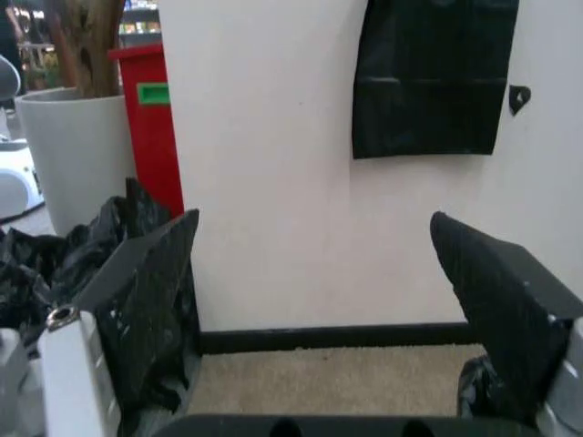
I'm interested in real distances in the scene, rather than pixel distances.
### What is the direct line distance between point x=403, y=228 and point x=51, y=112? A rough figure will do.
0.93 metres

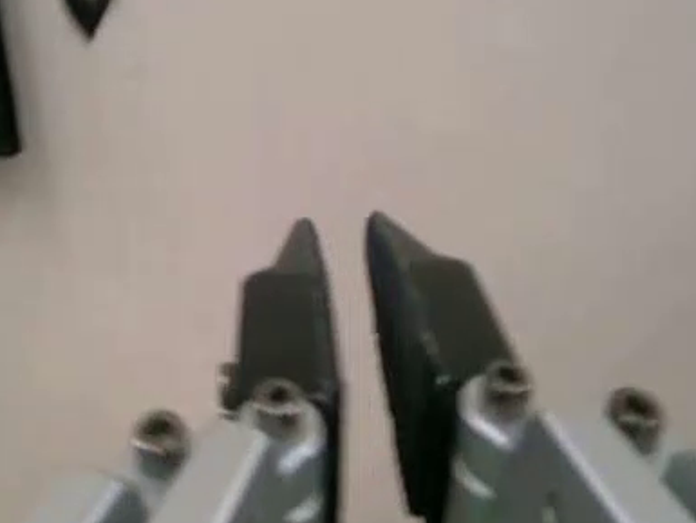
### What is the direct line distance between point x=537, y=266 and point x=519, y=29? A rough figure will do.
0.17 metres

